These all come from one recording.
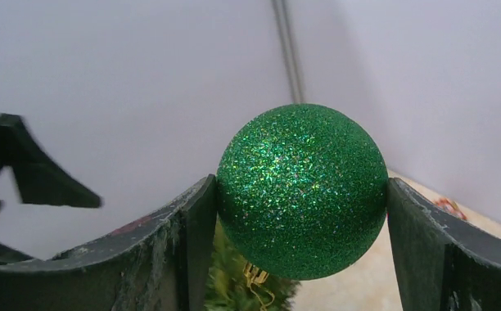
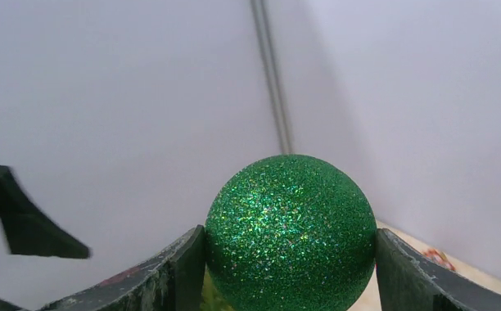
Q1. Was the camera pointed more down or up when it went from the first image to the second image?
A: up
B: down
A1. A: up

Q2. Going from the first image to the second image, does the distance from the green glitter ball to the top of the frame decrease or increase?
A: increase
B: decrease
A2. A: increase

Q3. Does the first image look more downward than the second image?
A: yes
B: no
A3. A: yes

